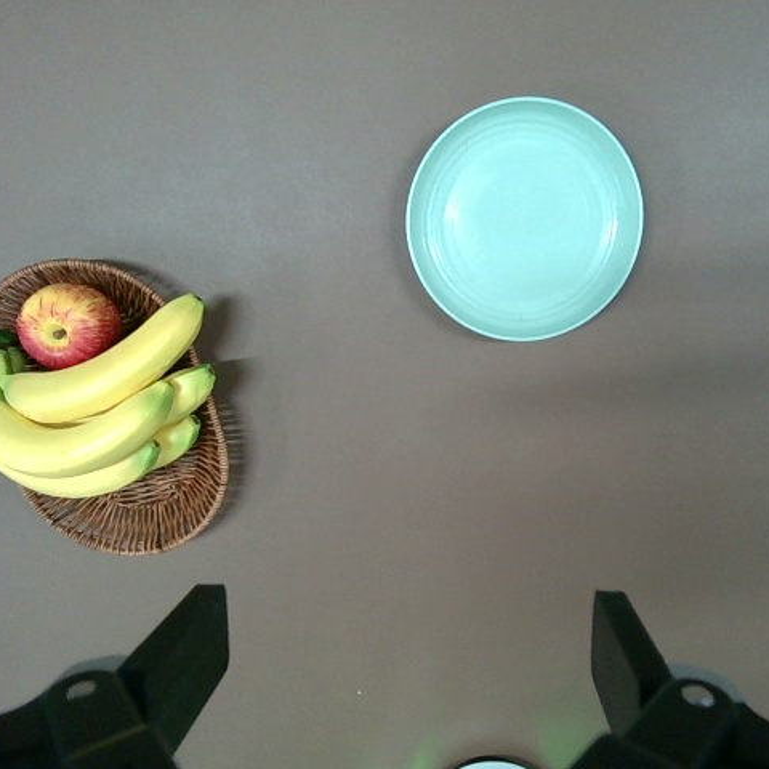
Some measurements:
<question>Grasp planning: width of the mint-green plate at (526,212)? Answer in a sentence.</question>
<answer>That'd be about 197 mm.</answer>
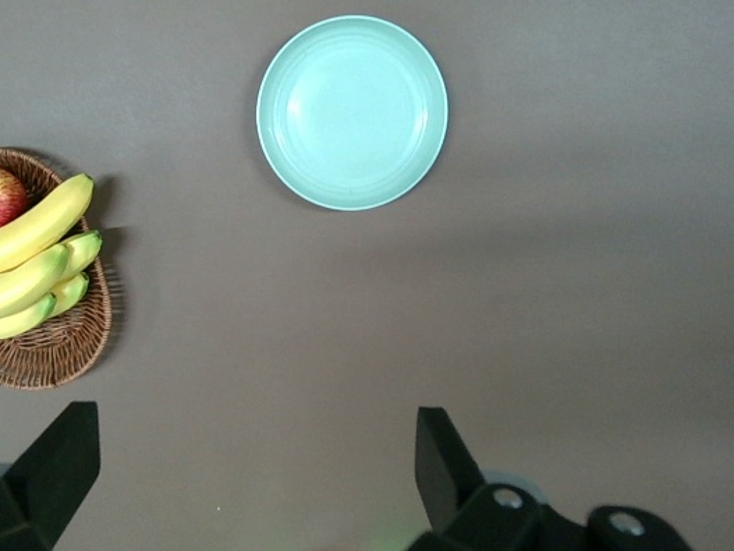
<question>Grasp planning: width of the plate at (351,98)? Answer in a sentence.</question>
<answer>That'd be about 198 mm.</answer>
